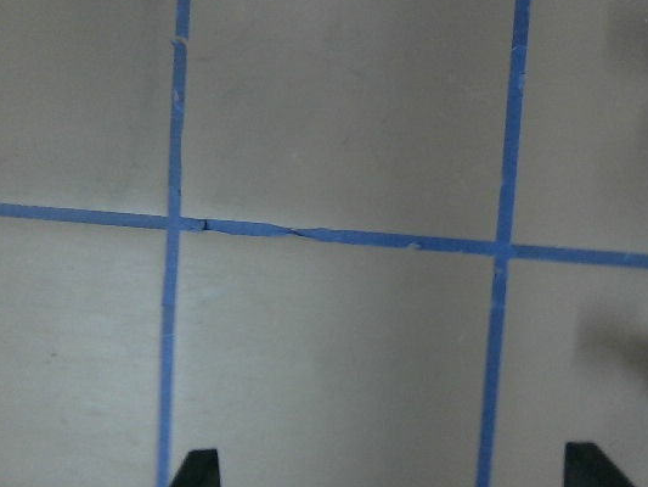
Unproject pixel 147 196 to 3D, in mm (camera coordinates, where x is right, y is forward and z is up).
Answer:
(-132, 430, 35)

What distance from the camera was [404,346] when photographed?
1.313ft

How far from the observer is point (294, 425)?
0.418 metres

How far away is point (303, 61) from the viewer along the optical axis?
404 mm

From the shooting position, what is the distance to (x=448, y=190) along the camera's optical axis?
15.33 inches

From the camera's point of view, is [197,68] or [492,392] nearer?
[492,392]

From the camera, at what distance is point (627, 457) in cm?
37.6

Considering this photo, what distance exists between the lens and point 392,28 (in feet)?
1.284

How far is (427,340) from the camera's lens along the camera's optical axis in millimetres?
397

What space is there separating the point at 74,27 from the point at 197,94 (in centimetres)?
11.0

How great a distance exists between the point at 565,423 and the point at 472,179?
0.180 meters

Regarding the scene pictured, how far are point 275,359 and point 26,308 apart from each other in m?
0.204

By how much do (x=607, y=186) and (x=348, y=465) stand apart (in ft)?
0.875

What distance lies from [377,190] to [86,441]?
0.300 meters

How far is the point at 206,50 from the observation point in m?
0.416

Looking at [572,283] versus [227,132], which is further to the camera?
[227,132]

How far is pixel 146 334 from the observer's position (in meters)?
0.436

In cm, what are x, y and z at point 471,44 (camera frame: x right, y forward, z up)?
(10.0, 38.2, 13.5)

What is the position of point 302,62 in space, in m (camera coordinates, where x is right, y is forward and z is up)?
(-0.015, 0.404, 0.128)

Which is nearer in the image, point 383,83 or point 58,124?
point 383,83

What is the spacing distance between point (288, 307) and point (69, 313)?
0.573ft
